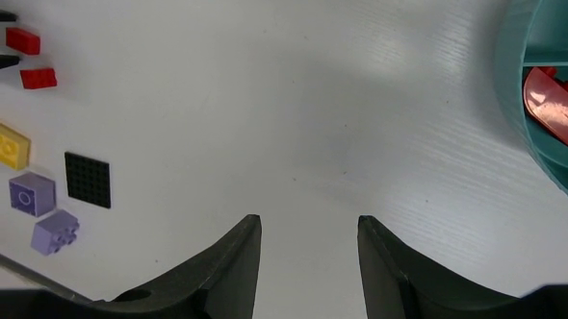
- To grab the lavender brick at (x=54, y=232), do I steer left or right?
Options: right | left
- left
- Give me the fingertip distance to the red lego brick at (x=41, y=78).
Options: 304 mm | 160 mm | 84 mm
- 304 mm
- Forward gap along the gripper's pointing direction between gripper tips and the lavender brick at (x=54, y=232)?
Options: 111 mm | 407 mm | 212 mm
- 111 mm
